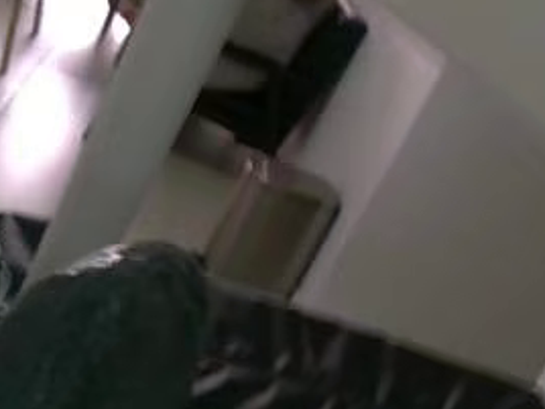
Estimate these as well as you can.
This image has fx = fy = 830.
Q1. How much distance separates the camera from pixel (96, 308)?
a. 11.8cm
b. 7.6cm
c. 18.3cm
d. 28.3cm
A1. b

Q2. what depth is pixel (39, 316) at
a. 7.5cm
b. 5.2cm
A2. a

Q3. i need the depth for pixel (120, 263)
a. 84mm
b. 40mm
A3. a

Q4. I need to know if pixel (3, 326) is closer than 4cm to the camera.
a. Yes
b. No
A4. b

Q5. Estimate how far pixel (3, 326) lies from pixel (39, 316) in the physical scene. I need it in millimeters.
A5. 3mm.

